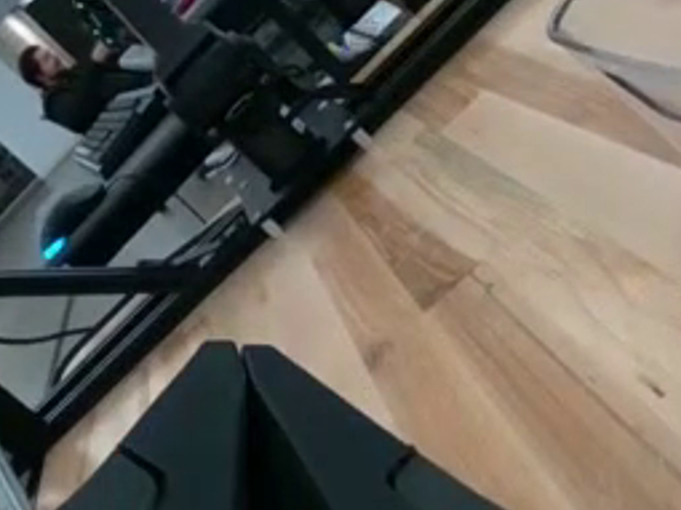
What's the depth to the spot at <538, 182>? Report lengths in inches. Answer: 20.1in
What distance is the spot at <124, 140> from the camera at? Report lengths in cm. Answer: 121.3cm
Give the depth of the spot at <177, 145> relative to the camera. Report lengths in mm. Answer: 1102mm
